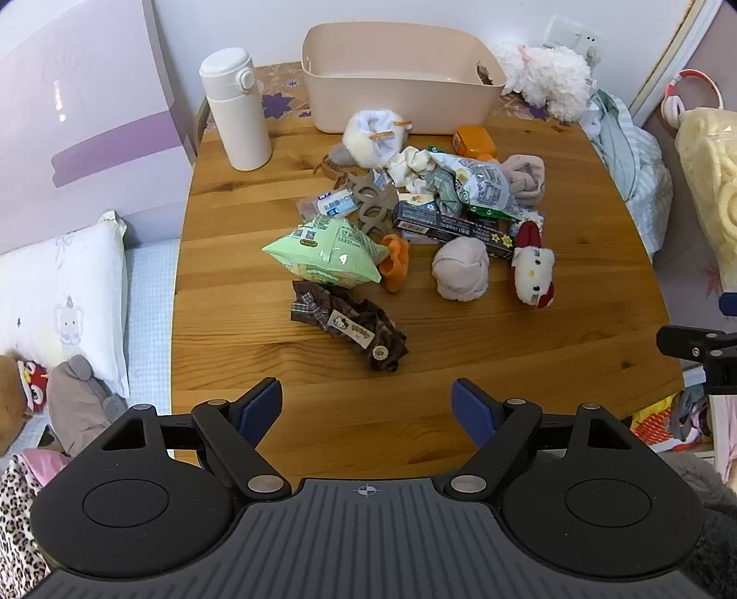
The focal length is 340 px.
Estimate the camera's range to point x=656, y=385. -> Estimated at 38.5 centimetres.
Would the orange case be farther from the viewpoint than point x=639, y=198? -> nope
Find a white fluffy toy. Give the pixel, then the depth in centimeters. -> x=548, y=79, 48.8 centimetres
Can you tell how far the brown plaid pouch is from the camera? -> I'd estimate 34.8 centimetres.
Where in the image can you see the Hello Kitty plush? -> x=533, y=266
